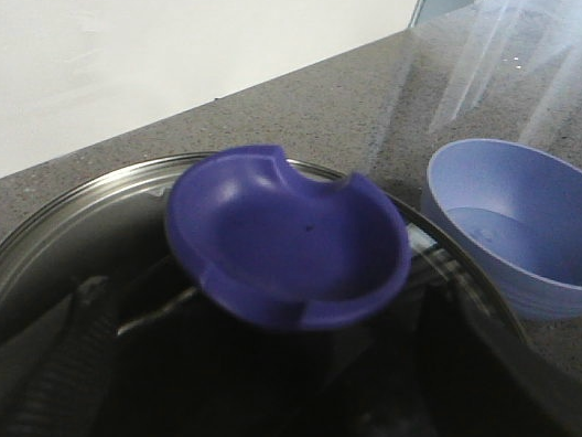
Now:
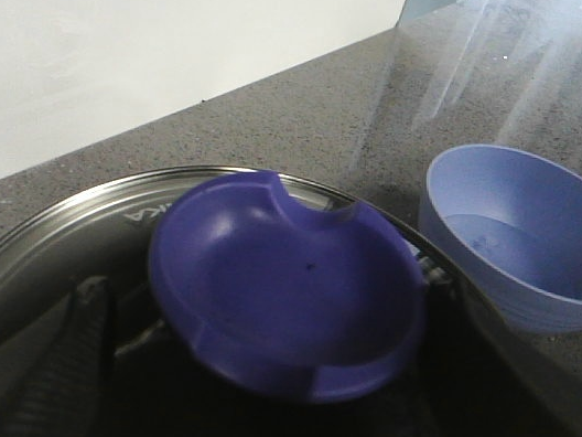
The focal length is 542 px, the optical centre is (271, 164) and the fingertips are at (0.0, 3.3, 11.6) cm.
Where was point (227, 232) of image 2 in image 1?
[235, 197]
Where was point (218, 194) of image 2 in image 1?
[227, 164]
